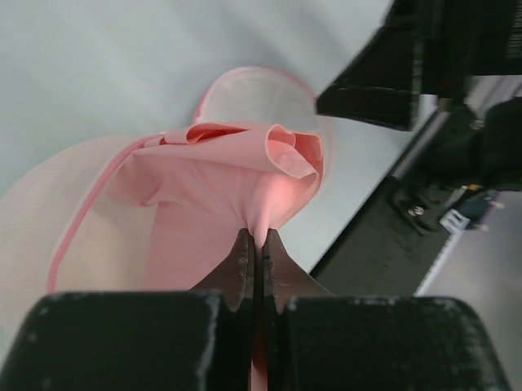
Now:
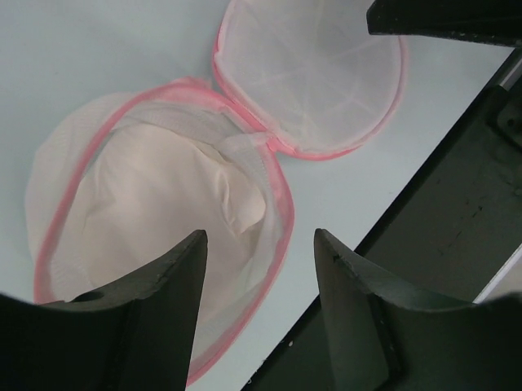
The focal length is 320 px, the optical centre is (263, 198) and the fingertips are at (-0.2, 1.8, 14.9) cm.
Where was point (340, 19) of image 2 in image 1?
[288, 113]
